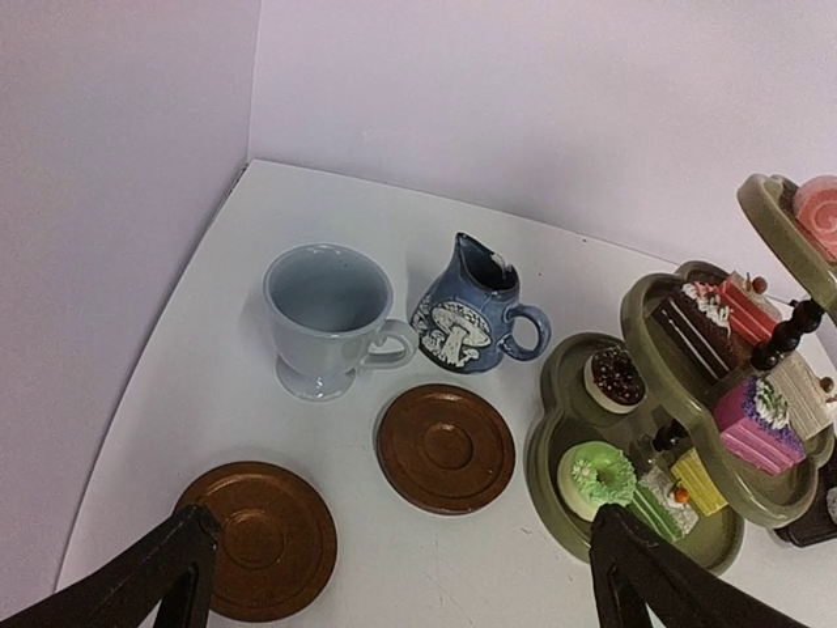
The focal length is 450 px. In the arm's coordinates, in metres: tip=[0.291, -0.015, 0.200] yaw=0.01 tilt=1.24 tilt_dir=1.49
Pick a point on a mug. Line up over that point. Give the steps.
Mug: pixel (327, 314)
Spot straight below the gripper: (323, 611)
Gap right in the picture ≈ -0.022 m
Gap up in the picture ≈ 0.208 m
Picture right, in the arm's axes = (cos(yaw), sin(yaw)) = (cos(0.01), sin(0.01)) = (1.000, 0.010)
Picture up, in the arm's axes = (-sin(yaw), cos(yaw)) = (-0.010, 1.000)
Move = gap right × picture right + gap up × picture up = -0.022 × (1.000, 0.010) + 0.208 × (-0.010, 1.000) = (-0.024, 0.208) m
New position = tip + move = (0.291, -0.015) + (-0.024, 0.208) = (0.267, 0.193) m
Distance to move = √((-0.024)² + 0.208²) = 0.209 m
Lined up before moving (within 0.02 m)? 0.209 ≥ 0.02, so no
